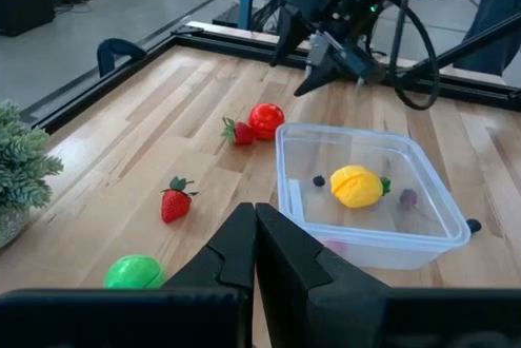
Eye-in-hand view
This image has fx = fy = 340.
### If I tell you to grab whichever is farther right in the image, which do you take, the strawberry at <176, 201> or the yellow fruit at <358, 186>?
the yellow fruit

### To push the yellow fruit at <358, 186> away from the red tomato at <266, 116>, should I put my hand on the left or right side of the yellow fruit at <358, 186>, as seen from the camera?
left

### Hand placement for shoving the strawberry at <176, 201> away from the gripper: left or right side of it, from the camera's view?
right

